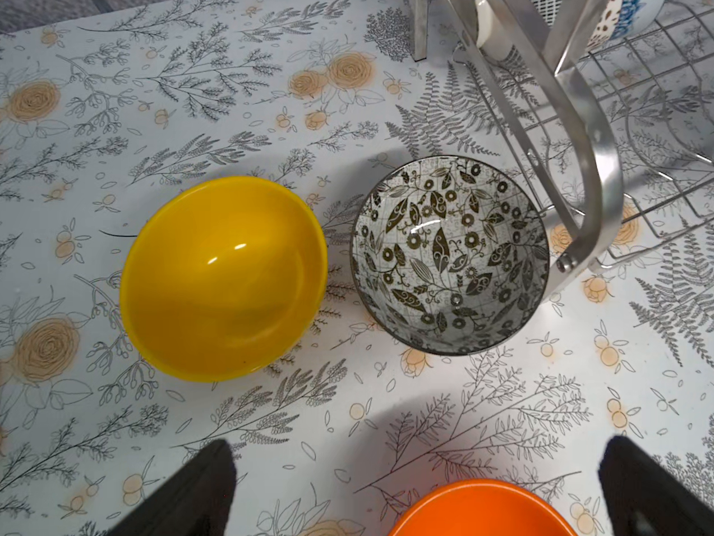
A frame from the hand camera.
The yellow bowl located at [222, 279] and the orange bowl located at [482, 529]: which one is nearer to the camera?
(A) the orange bowl
(B) the yellow bowl
Answer: A
Roughly how far is the leaf bowl located at [449, 255] from the yellow bowl located at [222, 279] in the actual scene?
(A) 1.6 cm
(B) 15.5 cm
(C) 3.4 cm
(D) 7.3 cm
Answer: B
How far does the spot at [694, 182] lie from the point of view of this shot?
(A) 53.2 cm
(B) 27.0 cm
Answer: B
In the actual world, the spot at [107, 13] is how far from the orange bowl located at [482, 529]?
(A) 159.8 cm
(B) 90.8 cm
(C) 29.3 cm
(D) 51.6 cm
Answer: D
Say which is more distant from the camera: the spot at [107, 13] or the spot at [413, 206].
(A) the spot at [107, 13]
(B) the spot at [413, 206]
Answer: A
Is the leaf bowl located at [449, 255] more in the foreground than the spot at [354, 158]?
(A) Yes
(B) No
Answer: A
What depth would a depth sensor at the camera report for the spot at [622, 372]?
(A) 12.0 cm
(B) 23.7 cm
Answer: B
